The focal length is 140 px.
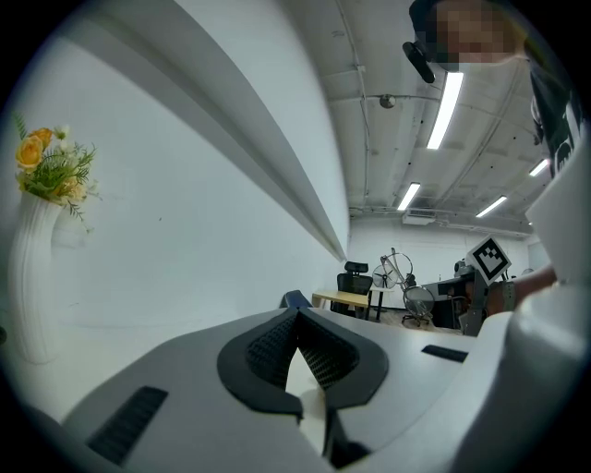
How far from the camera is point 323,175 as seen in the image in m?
1.09

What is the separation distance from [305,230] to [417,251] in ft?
15.41

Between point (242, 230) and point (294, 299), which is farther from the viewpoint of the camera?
point (294, 299)

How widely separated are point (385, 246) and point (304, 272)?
4.09m

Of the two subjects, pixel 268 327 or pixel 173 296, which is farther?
pixel 173 296

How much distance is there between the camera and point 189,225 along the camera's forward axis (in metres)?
0.36

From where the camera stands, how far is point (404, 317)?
2769mm

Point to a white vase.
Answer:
[32,278]

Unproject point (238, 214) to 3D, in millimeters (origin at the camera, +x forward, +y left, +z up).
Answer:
(537, 232, 88)

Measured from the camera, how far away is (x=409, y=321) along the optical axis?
2589 mm

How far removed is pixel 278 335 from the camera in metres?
0.08

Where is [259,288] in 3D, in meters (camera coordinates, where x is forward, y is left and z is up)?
(0.681, 0.185, -0.269)

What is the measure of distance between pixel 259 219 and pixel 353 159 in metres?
2.69

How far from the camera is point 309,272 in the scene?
1.41m

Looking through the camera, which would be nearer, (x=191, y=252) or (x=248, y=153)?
(x=191, y=252)

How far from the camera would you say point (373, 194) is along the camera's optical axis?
11.945 ft

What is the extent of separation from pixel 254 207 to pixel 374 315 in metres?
4.01

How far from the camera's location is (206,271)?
41.1 centimetres
